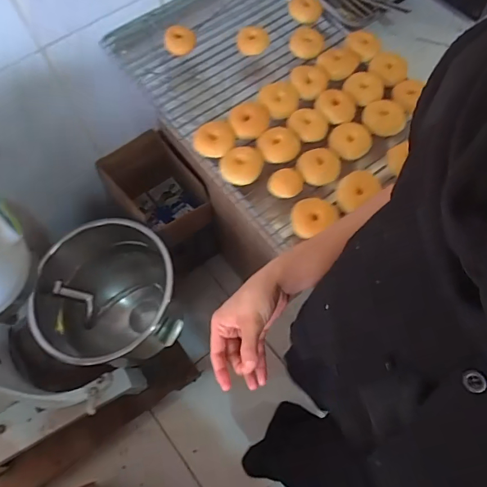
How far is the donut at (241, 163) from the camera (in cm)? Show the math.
Opposite edges: (219, 164), (263, 164)
Actual size ≈ 7.4 cm
Size in the image = 263 - 219 = 44 px
Focal length ≈ 420 px
Depth = focal length · actual size / size in the image = 420 · 7.4 / 44 = 70.6 cm
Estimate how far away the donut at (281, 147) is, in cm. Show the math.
Opposite edges: (256, 145), (301, 145)
Actual size ≈ 7.5 cm
Size in the image = 301 - 256 = 45 px
Depth = focal length · actual size / size in the image = 420 · 7.5 / 45 = 70.0 cm
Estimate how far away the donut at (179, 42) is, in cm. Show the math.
Opposite edges: (163, 40), (196, 40)
Actual size ≈ 6.2 cm
Size in the image = 196 - 163 = 33 px
Depth = focal length · actual size / size in the image = 420 · 6.2 / 33 = 78.9 cm
